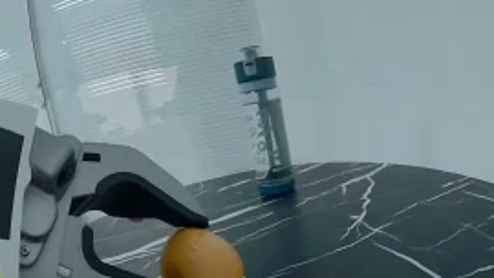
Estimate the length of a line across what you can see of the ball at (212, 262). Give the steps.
Real size ≈ 6.2 cm
Edges: (161, 262), (242, 262)
Size in the image = 242 - 161 = 81 px
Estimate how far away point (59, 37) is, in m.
1.123
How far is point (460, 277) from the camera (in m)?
0.208
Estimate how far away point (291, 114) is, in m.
1.252
